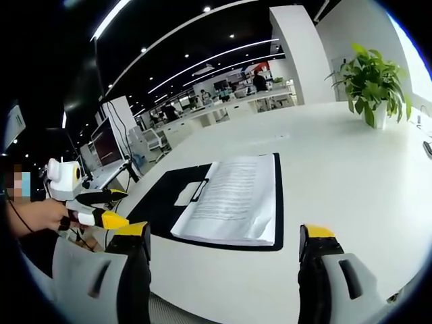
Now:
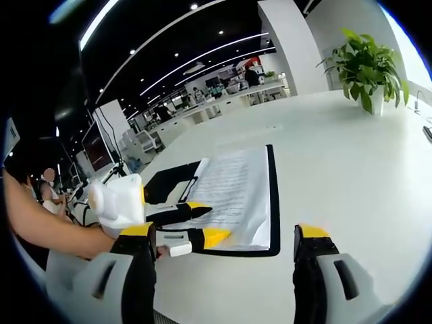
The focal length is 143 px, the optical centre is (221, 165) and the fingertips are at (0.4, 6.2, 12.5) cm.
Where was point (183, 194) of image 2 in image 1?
[195, 194]
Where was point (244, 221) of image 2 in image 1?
[250, 218]
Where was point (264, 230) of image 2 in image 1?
[269, 227]
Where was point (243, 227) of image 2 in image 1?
[250, 224]
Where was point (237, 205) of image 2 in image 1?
[245, 205]
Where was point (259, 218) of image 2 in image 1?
[265, 216]
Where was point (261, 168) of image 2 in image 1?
[268, 173]
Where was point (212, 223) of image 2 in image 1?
[221, 219]
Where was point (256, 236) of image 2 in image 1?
[261, 232]
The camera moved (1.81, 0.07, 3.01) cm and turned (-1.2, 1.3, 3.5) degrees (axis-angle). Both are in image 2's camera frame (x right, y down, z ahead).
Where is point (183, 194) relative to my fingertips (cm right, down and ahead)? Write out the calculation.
In image 1: (195, 194)
Lens distortion: small
With the camera's turn undone = (195, 194) rotated by (1.2, -1.3, -3.5) degrees = (193, 193)
Disparity in x = 193 - 183 = 10 px
Pixels from centre = 193 - 221 = -28 px
Depth = (focal length * move right - pixels from centre * move ahead) / disparity = (143 * 1.81 - (-28) * 3.01) / 10 = (258.83 - (-84.28)) / 10 = 343.11 / 10 = 34.3 cm
Right of the camera: about -9.5 cm
Down from the camera: about 7.4 cm
Offset = (right, down, depth) - fingertips = (-9.5, 7.4, 34.3) - (0.4, 6.2, 12.5) = (-9.9, 1.2, 21.8) cm
Between the fingers? no
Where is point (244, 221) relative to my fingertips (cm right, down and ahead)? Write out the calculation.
In image 1: (250, 218)
Lens distortion: small
With the camera's turn undone = (250, 218) rotated by (1.2, -1.3, -3.5) degrees = (249, 213)
Disparity in y = 213 - 221 = -8 px, too small to triangulate
Estimated depth: about 20.8 cm
Right of the camera: about 3.4 cm
Down from the camera: about 8.7 cm
Offset = (right, down, depth) - fingertips = (3.4, 8.7, 20.8) - (0.4, 6.2, 12.5) = (3.0, 2.5, 8.3) cm
Between the fingers? no
